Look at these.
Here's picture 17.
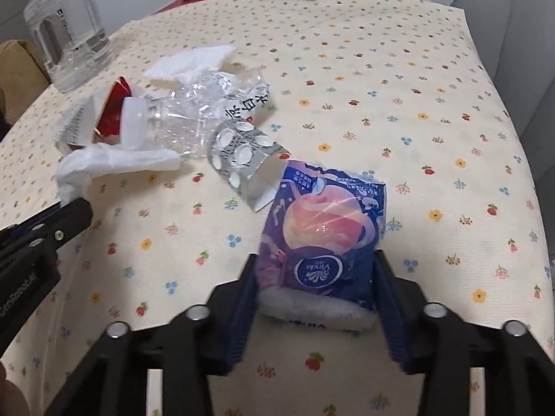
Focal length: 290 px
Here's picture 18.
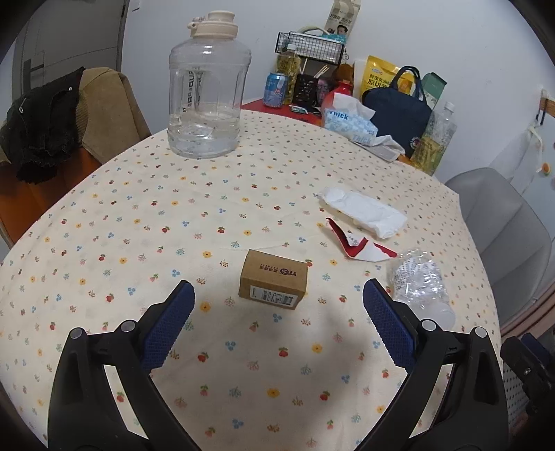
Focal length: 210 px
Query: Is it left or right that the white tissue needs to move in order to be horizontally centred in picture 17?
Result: Right
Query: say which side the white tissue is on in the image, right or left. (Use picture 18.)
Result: Right
